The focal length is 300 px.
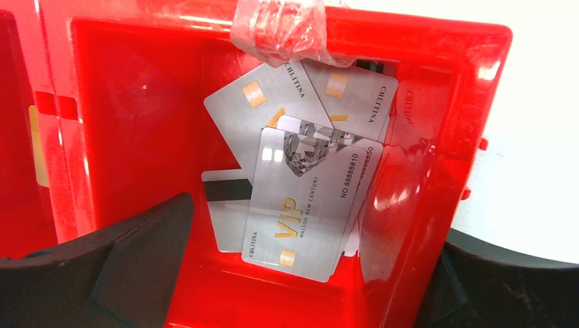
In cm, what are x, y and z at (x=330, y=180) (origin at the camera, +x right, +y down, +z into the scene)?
(2.3, 0.9, 15.5)

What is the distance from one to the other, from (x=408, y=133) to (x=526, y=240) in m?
0.11

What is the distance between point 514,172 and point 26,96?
0.28 metres

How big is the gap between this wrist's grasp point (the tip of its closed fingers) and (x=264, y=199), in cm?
2.0

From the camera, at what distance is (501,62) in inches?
2.55

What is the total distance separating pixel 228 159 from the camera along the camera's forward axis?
0.16m

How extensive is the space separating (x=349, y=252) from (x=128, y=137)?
0.417 ft

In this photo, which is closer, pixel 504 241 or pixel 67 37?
pixel 67 37

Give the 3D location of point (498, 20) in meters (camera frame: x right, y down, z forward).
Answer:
(0.091, -0.062, 0.126)

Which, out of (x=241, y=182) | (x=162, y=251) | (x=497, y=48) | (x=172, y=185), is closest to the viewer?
(x=497, y=48)

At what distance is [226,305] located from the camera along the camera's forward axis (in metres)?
0.17

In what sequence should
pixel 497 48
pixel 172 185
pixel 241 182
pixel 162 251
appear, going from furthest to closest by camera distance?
1. pixel 241 182
2. pixel 172 185
3. pixel 162 251
4. pixel 497 48

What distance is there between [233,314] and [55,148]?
0.12 meters

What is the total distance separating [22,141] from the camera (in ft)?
0.61

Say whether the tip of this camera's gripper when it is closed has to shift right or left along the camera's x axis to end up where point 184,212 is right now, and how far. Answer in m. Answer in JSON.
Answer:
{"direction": "left", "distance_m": 0.044}

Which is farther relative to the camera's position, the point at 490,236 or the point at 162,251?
the point at 490,236

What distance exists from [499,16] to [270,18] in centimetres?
11.4

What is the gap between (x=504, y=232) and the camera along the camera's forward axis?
15.6cm

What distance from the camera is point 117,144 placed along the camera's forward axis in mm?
107

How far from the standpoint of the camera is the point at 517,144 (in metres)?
0.14

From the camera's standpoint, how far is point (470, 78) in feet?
0.22

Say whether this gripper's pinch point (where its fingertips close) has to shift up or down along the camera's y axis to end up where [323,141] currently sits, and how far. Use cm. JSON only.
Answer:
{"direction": "up", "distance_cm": 3.0}

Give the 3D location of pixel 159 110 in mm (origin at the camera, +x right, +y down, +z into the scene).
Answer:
(-54, -23, 125)

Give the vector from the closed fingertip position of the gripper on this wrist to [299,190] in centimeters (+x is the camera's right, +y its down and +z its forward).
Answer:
(1.0, -0.4, 1.1)

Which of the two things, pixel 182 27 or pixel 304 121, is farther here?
pixel 304 121

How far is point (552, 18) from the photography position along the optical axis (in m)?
0.12

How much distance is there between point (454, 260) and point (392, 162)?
5.1 centimetres
